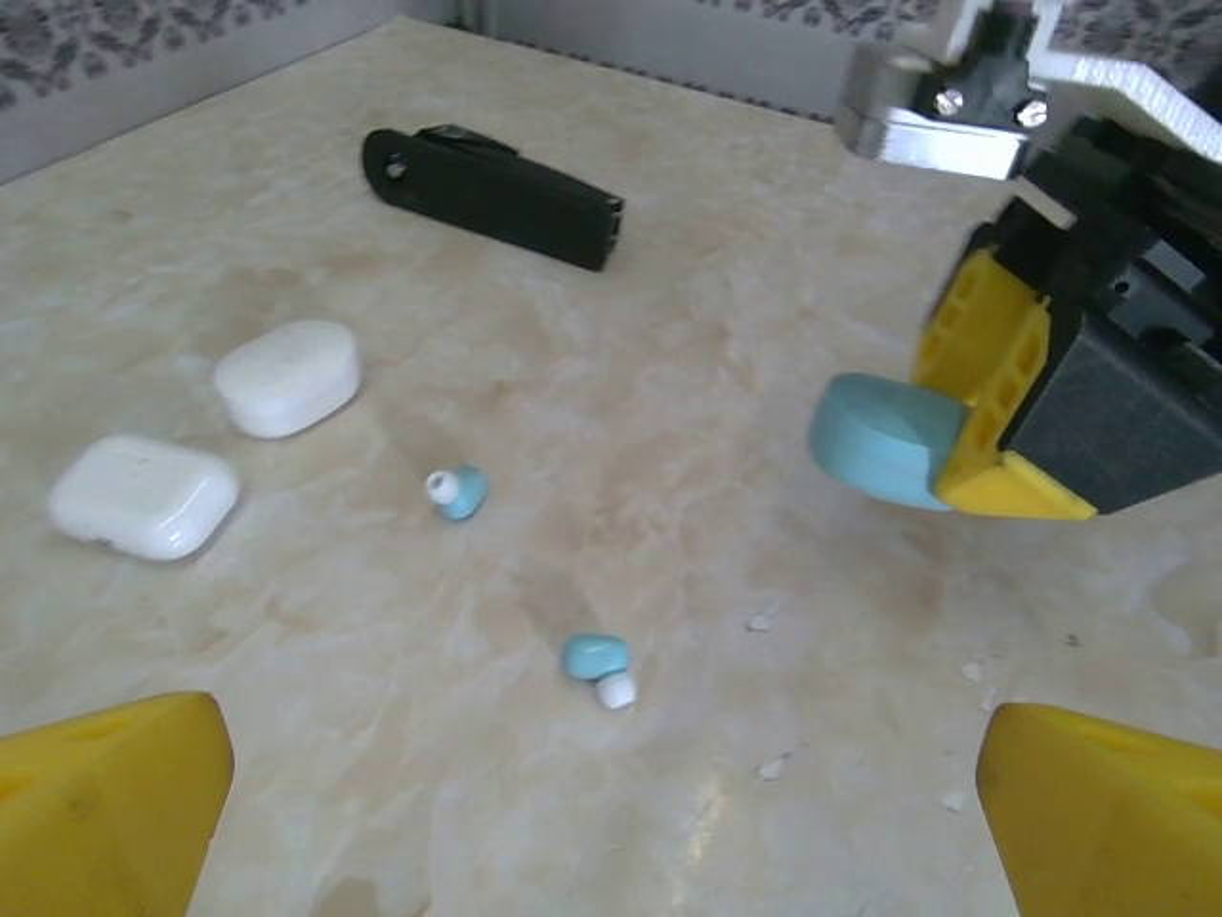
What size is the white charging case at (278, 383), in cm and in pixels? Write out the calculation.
Actual span: about 5.6 cm
Edges: (227, 408), (355, 348)
Span in pixels = sqrt((355 - 227)^2 + (408 - 348)^2) = 141 px
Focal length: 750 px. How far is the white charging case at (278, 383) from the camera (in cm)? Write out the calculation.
Depth = focal length * actual span / span in pixels = 750 * 5.6 / 141 = 29.8 cm
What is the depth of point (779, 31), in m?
0.618
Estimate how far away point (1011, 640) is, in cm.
26.3
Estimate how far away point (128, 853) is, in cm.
7.4
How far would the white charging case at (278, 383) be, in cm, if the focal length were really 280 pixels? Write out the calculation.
Depth = focal length * actual span / span in pixels = 280 * 5.6 / 141 = 11.1 cm
